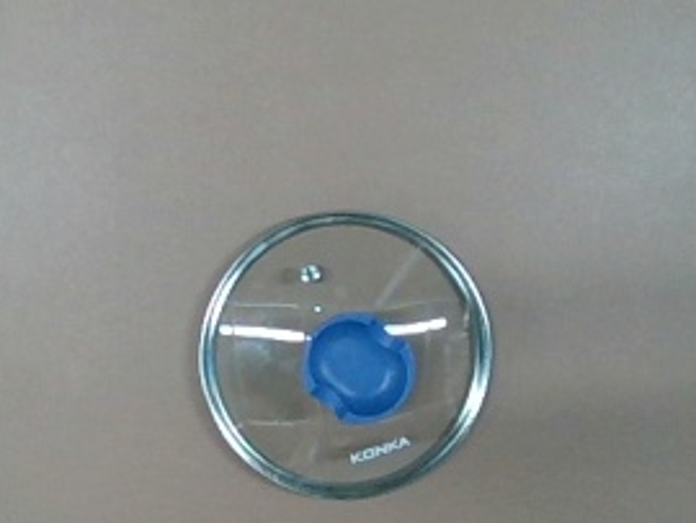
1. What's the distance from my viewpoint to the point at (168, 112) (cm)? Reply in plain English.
From the viewpoint of this photo, the point at (168, 112) is 58.8 centimeters away.
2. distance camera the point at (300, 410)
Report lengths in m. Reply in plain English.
The depth of the point at (300, 410) is 0.604 meters.
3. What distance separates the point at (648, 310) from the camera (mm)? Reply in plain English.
From the viewpoint of this photo, the point at (648, 310) is 631 millimeters away.
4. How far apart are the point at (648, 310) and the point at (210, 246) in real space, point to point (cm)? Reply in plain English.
Going straight from the point at (648, 310) to the point at (210, 246) covers 26.8 centimeters.
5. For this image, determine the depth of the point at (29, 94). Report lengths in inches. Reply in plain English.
The distance from the camera to the point at (29, 94) is 22.7 inches.
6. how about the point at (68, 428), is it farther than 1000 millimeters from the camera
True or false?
false
